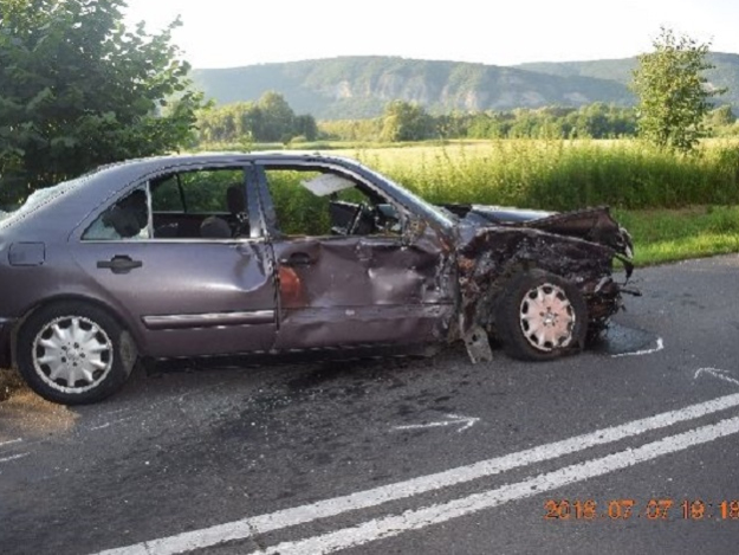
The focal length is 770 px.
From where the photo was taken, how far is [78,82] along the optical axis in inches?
339

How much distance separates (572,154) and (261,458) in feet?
44.1

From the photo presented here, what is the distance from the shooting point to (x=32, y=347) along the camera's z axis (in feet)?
15.7

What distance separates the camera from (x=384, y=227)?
537 cm

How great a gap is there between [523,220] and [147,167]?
2.79 m

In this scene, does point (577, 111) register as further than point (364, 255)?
Yes

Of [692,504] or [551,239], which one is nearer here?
[692,504]

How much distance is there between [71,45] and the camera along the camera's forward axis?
8562 millimetres

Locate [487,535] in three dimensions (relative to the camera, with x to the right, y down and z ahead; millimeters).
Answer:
(471, 1027, 3069)

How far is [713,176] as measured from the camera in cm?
1717

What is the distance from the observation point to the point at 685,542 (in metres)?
2.97

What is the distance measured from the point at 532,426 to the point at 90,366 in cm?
272

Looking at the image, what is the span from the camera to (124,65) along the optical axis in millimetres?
8796

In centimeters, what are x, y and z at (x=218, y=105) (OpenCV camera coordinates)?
(-189, -214, 967)

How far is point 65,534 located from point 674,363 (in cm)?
400

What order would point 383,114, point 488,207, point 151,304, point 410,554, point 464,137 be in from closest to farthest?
point 410,554 → point 151,304 → point 488,207 → point 464,137 → point 383,114

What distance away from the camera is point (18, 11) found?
28.3 ft

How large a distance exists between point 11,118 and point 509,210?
18.2 ft

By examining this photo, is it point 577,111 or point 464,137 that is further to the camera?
point 577,111

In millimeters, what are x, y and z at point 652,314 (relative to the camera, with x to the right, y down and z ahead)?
(2514, 326, 6827)

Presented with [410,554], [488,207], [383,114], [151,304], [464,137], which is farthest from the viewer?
[383,114]

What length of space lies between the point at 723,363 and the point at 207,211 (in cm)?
388

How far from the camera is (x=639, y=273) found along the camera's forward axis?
29.0 ft
